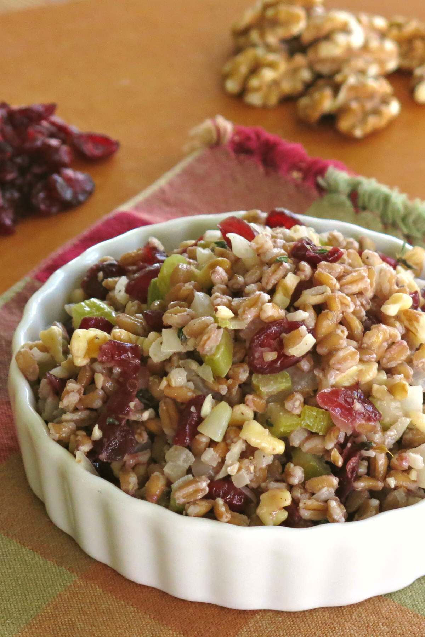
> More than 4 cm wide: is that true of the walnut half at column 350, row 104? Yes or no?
no
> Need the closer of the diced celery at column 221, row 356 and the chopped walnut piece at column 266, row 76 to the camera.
the diced celery
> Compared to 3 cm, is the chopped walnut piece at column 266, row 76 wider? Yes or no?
no
